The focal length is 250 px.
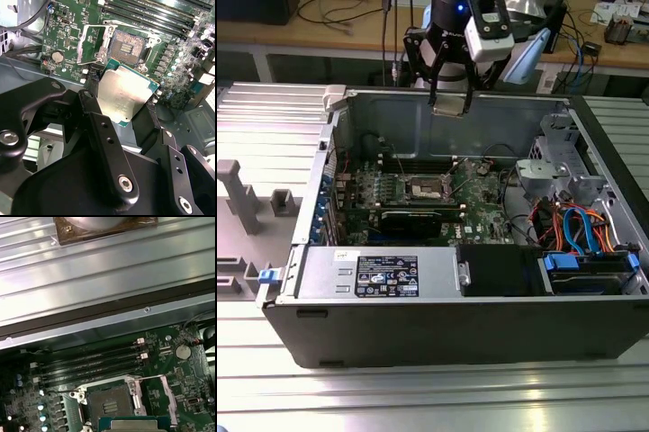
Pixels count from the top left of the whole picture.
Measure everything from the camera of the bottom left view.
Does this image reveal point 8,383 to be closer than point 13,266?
Yes

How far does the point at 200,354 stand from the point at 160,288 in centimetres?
11.5

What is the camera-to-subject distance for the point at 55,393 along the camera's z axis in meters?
0.339

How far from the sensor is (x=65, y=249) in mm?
407

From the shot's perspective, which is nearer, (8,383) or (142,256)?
(8,383)

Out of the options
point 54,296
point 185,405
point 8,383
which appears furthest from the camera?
point 54,296

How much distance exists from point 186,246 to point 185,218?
0.048 m

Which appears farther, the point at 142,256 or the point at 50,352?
the point at 142,256

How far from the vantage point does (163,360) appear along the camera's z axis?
0.337 m

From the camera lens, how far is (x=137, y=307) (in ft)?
0.659

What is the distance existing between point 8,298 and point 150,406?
0.271 m

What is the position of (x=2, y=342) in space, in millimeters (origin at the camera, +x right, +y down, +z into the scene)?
(-85, 14, 203)

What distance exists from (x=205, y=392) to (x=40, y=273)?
1.002 ft

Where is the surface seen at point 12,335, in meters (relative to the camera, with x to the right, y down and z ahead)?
(-0.077, 0.009, 0.203)

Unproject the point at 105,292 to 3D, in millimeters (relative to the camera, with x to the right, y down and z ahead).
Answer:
(-3, -50, 387)

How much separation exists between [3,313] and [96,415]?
0.212 m

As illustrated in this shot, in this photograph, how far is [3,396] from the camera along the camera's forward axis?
0.343 m

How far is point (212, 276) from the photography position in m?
0.376

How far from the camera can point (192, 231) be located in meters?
0.395

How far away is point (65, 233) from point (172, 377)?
0.274 m

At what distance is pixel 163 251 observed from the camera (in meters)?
0.393

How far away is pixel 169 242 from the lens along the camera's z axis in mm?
395

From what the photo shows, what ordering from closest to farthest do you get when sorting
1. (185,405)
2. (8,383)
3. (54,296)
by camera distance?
(185,405) → (8,383) → (54,296)
